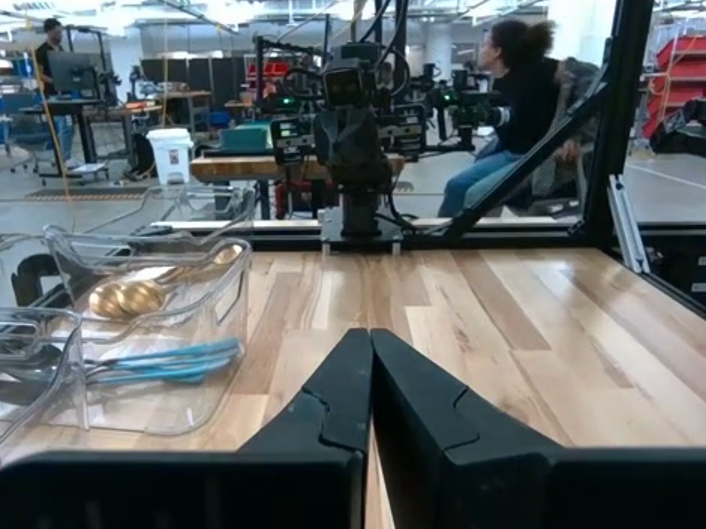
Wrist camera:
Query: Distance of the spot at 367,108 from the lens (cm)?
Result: 57.9
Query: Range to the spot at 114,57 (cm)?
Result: 456.6
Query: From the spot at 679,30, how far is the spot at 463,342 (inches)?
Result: 246.5
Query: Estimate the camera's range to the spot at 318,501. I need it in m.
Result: 0.036
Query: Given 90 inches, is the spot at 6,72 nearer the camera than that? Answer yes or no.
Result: No
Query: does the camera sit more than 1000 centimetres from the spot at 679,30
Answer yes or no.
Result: No
